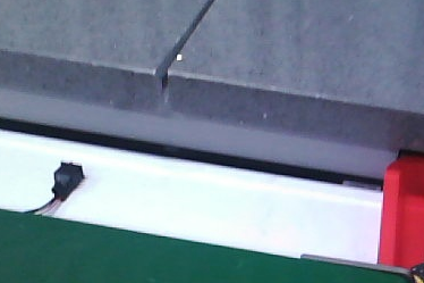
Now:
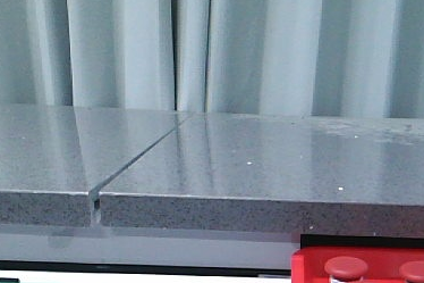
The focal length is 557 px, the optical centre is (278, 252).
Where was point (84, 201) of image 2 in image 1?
[150, 81]
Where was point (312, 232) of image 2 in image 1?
[416, 149]
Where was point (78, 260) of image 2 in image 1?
[144, 139]
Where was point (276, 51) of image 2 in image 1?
out of view
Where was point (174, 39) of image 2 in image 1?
out of view
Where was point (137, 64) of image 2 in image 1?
out of view
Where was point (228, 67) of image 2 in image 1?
out of view
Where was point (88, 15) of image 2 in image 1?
out of view
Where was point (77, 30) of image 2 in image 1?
out of view
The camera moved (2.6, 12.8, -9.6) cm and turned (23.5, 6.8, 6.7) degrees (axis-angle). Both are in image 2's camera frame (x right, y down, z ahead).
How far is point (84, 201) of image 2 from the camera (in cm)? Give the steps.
In image 1: (150, 81)
Lens distortion: small
Without the rotation = (150, 81) rotated by (-23.5, -6.8, -6.7) degrees = (77, 333)
Shift in y = 333 - 201 = 132 px
Pixels from centre = 333 - 252 = 81 px
Depth = (focal length * move down - pixels from centre * move ahead) / shift = (557 * 12.8 - 81 * (-9.6)) / 132 = (7129.6 - (-777.6)) / 132 = 7907.2 / 132 = 59.9 cm
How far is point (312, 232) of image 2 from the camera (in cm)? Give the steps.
In image 1: (416, 149)
Lens distortion: small
Without the rotation = (416, 149) rotated by (-23.5, -6.8, -6.7) degrees = (348, 369)
Shift in y = 369 - 232 = 137 px
Pixels from centre = 369 - 252 = 117 px
Depth = (focal length * move down - pixels from centre * move ahead) / shift = (557 * 12.8 - 117 * (-9.6)) / 137 = (7129.6 - (-1123.2)) / 137 = 8252.8 / 137 = 60.2 cm
